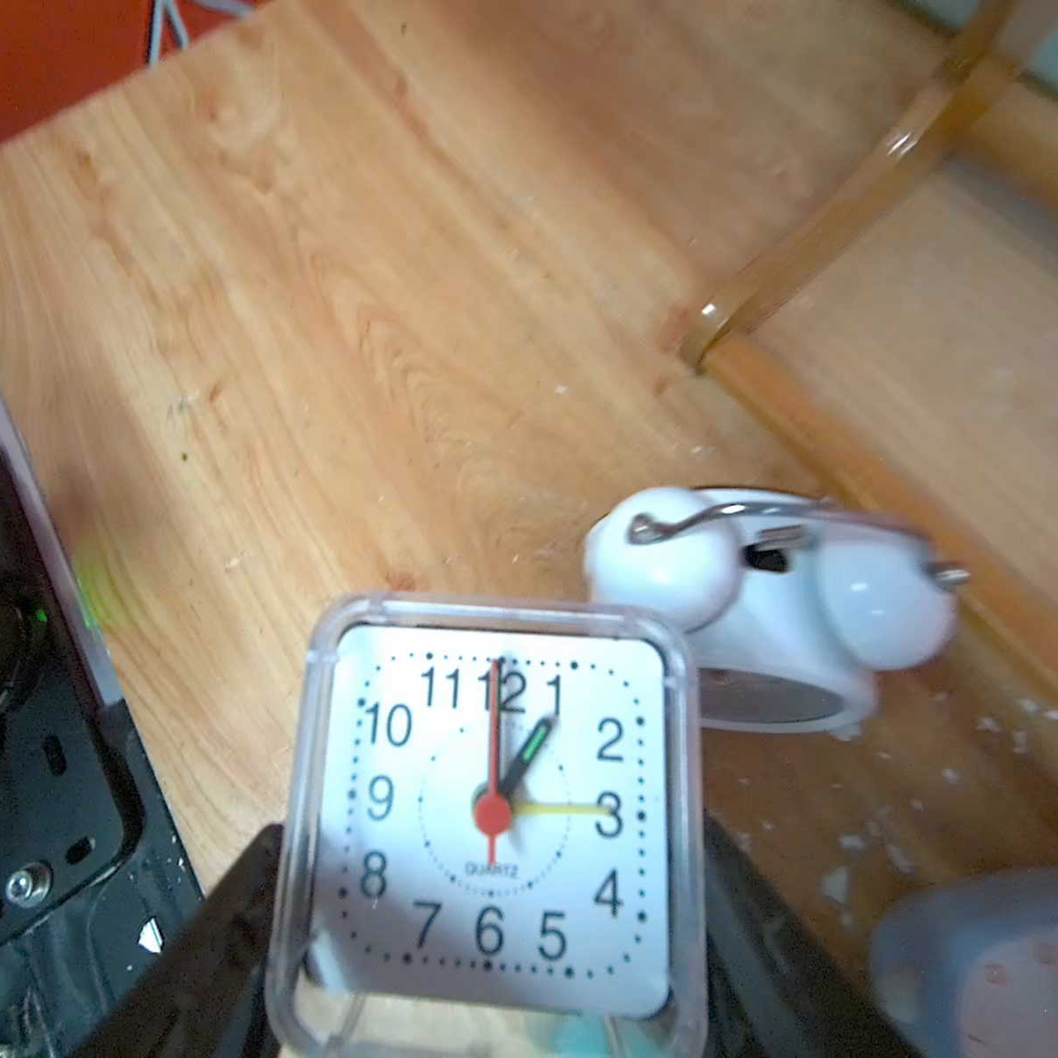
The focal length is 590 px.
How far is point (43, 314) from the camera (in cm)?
30.9
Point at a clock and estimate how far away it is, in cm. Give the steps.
Position in the image: (490, 905)
Edge pixels: (288, 823), (697, 824)
Apparent size = sqrt((697 - 288)^2 + (824 - 823)^2) = 409 px
Physical size: about 5.6 cm
Depth = focal length * physical size / apparent size = 590 * 5.6 / 409 = 8.1 cm
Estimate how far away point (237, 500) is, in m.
0.267
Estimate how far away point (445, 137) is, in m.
0.327
